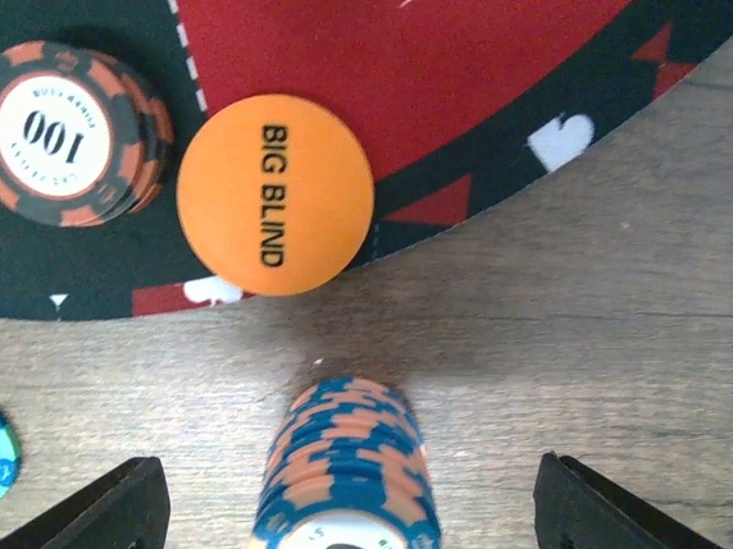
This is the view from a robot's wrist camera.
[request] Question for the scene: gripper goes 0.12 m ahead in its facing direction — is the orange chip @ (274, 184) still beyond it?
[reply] no
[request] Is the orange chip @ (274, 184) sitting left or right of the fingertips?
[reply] left
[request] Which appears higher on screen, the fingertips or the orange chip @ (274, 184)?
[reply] the orange chip @ (274, 184)
